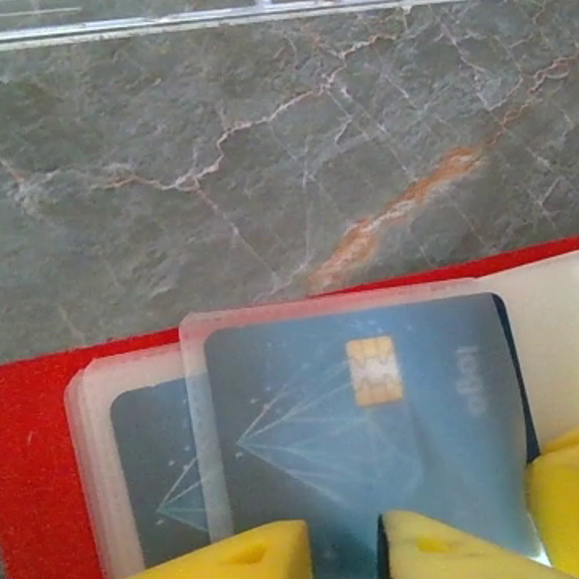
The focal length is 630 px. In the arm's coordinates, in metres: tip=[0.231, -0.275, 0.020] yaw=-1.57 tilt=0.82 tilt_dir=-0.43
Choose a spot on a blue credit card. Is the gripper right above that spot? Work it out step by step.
Blue credit card: pixel (367, 410)
Where the gripper would land: (342, 546)
Offset right in the picture ≈ 0.004 m
Offset up in the picture ≈ 0.021 m
Picture right, in the arm's axes = (cos(yaw), sin(yaw)) = (cos(-1.57), sin(-1.57)) = (0.001, -1.000)
Picture up, in the arm's axes = (-sin(yaw), cos(yaw)) = (1.000, 0.001)
Move = offset right * picture right + offset up * picture up = 0.004 * (0.001, -1.000) + 0.021 * (1.000, 0.001) = (0.021, -0.004) m
New position = tip + move = (0.231, -0.275) + (0.021, -0.004) = (0.252, -0.279) m
Distance to move = sqrt(0.021^2 + (-0.004)^2) = 0.021 m
Lined up (within 0.02 m)? 0.021 >= 0.02, so no
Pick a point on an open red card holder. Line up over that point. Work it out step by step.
Open red card holder: pixel (24, 458)
Where the gripper would land: (342, 546)
Offset right in the picture ≈ -0.046 m
Offset up in the picture ≈ 0.013 m
Picture right, in the arm's axes = (cos(yaw), sin(yaw)) = (cos(-1.57), sin(-1.57)) = (0.001, -1.000)
Picture up, in the arm's axes = (-sin(yaw), cos(yaw)) = (1.000, 0.001)
Move = offset right * picture right + offset up * picture up = -0.046 * (0.001, -1.000) + 0.013 * (1.000, 0.001) = (0.013, 0.046) m
New position = tip + move = (0.231, -0.275) + (0.013, 0.046) = (0.244, -0.229) m
Distance to move = sqrt(0.013^2 + 0.046^2) = 0.048 m
Lined up before the move (within 0.02 m)? 0.048 >= 0.02, so no
